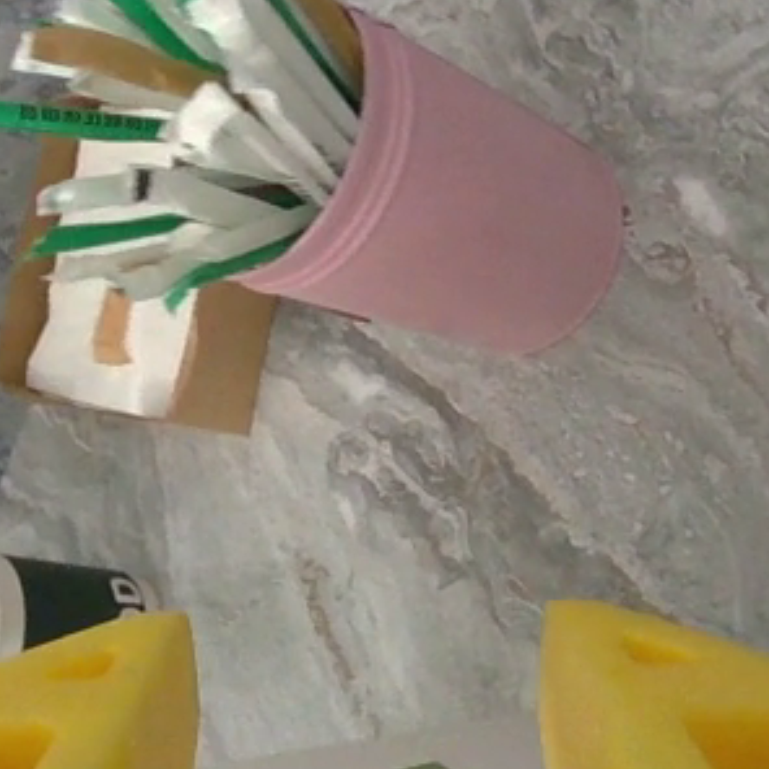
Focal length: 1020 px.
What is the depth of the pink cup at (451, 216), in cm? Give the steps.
Physical size ~ 9.5 cm
Edge pixels: (405, 325), (504, 96)
Apparent size = sqrt((504 - 405)**2 + (325 - 96)**2) = 249 px
Depth = focal length * physical size / apparent size = 1020 * 9.5 / 249 = 38.9 cm
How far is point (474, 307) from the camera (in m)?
0.395
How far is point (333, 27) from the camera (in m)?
0.322
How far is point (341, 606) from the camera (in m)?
0.489
